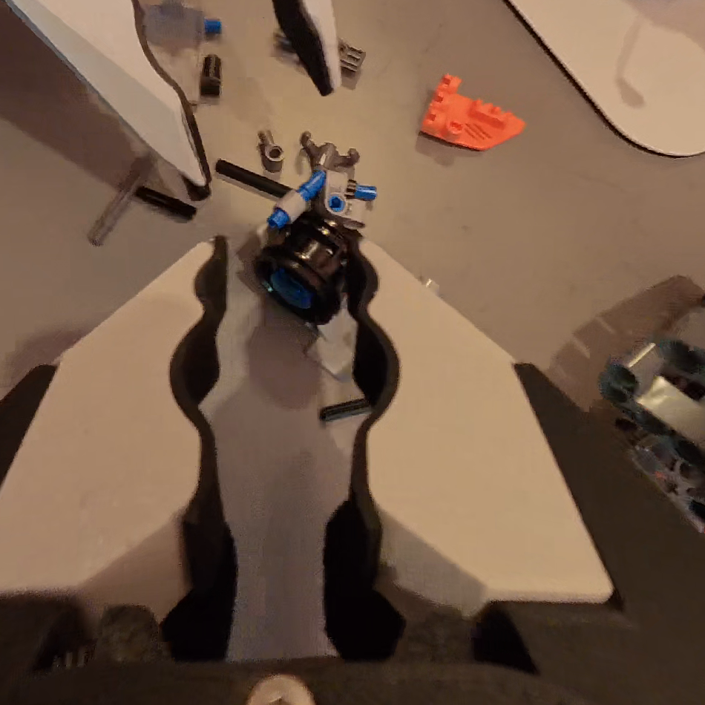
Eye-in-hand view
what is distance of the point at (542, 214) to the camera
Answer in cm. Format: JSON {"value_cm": 23.8}
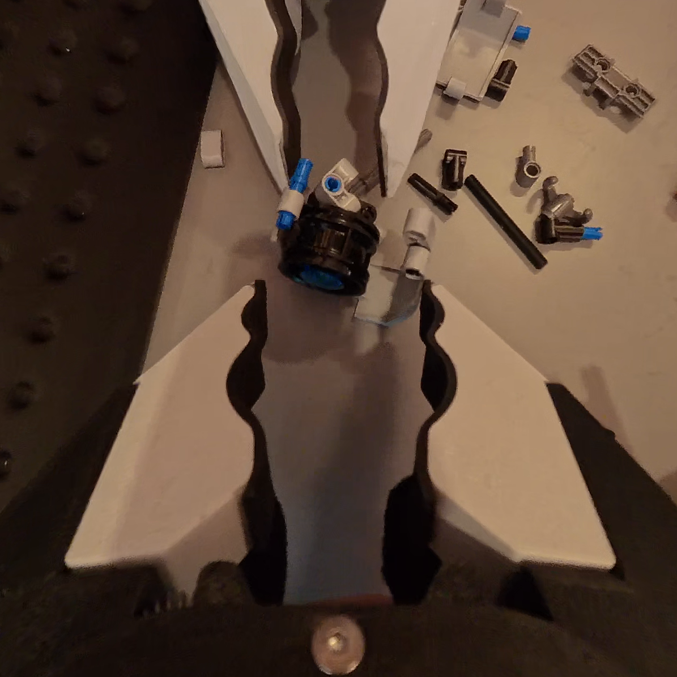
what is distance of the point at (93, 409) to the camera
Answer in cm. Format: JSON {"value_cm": 15.2}
